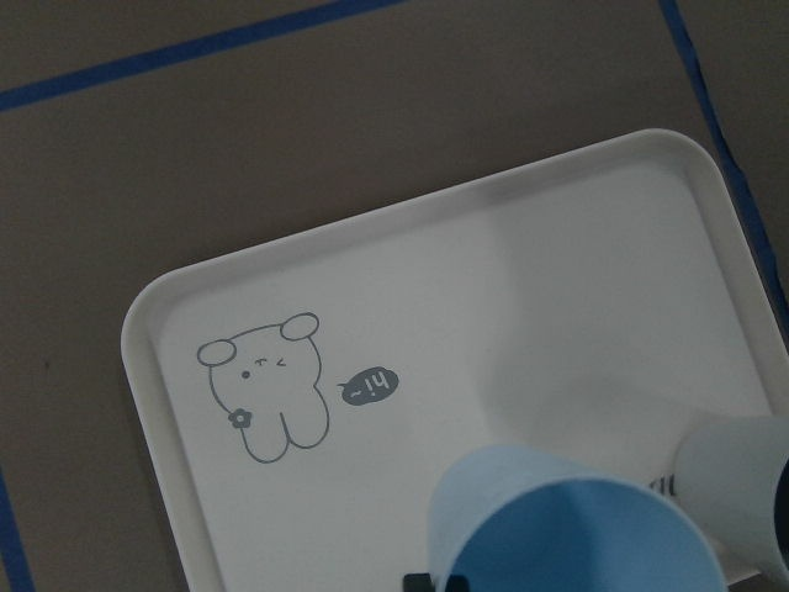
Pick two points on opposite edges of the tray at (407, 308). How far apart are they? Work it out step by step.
True span ≈ 31.2 cm
Edge pixels: (156, 470), (764, 288)
Apparent span = √((764 − 156)² + (470 − 288)²) = 635 px
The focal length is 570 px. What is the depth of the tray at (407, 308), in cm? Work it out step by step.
Depth = focal length × true span / apparent span = 570 × 31.2 / 635 = 28.0 cm
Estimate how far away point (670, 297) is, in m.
0.298
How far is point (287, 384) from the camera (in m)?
0.278
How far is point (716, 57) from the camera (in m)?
0.315
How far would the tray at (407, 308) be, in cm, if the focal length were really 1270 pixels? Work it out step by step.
Depth = focal length × true span / apparent span = 1270 × 31.2 / 635 = 62.4 cm
